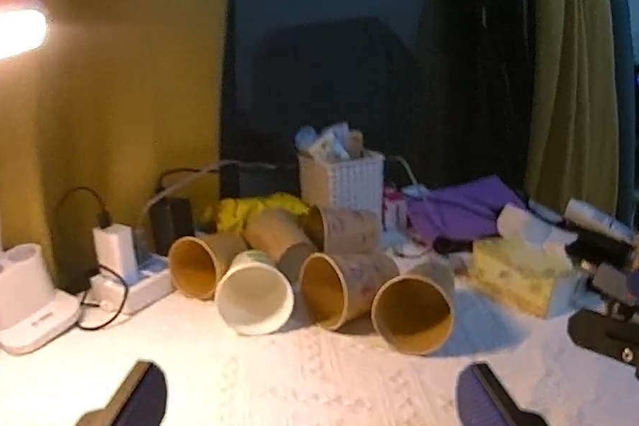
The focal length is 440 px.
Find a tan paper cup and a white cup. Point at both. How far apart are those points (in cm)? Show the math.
Tan paper cup: at (340, 287), depth: about 42.5 cm
White cup: at (253, 294), depth: about 40.7 cm
Offset in the image plane: about 8.3 cm
Depth offset = 42.5 - 40.7 = 1.8 cm
Straight-line distance = sqrt(offset in the image plane^2 + depth offset^2) = sqrt(8.3^2 + 1.8^2) = 8.5 cm
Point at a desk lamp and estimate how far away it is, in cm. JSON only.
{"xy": [28, 313], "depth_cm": 39.6}
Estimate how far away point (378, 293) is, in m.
0.403
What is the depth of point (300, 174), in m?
0.645
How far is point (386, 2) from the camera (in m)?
0.929
